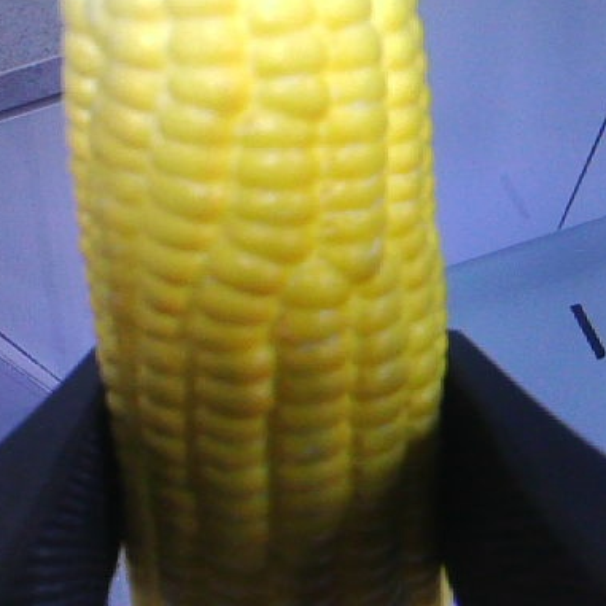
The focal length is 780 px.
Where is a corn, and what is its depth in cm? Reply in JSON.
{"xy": [247, 93], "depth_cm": 8.1}
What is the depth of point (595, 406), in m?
1.259
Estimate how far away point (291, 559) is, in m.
0.099
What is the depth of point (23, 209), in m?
0.759
